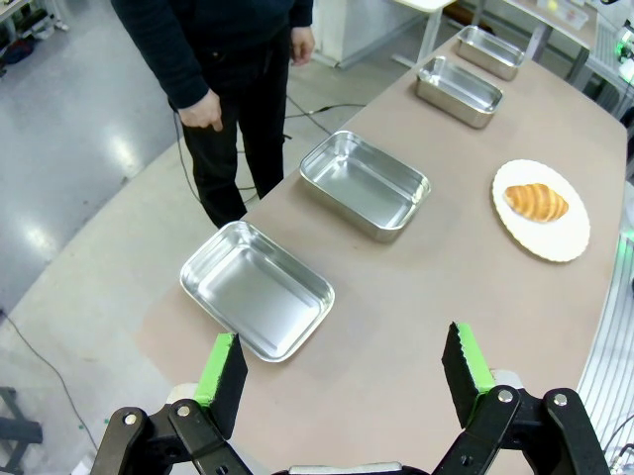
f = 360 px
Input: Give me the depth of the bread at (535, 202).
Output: 55.3 cm
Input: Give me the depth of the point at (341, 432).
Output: 41.1 cm
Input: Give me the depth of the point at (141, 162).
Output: 176.4 cm
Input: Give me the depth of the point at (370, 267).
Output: 52.4 cm
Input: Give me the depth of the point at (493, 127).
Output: 68.9 cm
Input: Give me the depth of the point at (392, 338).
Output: 47.3 cm
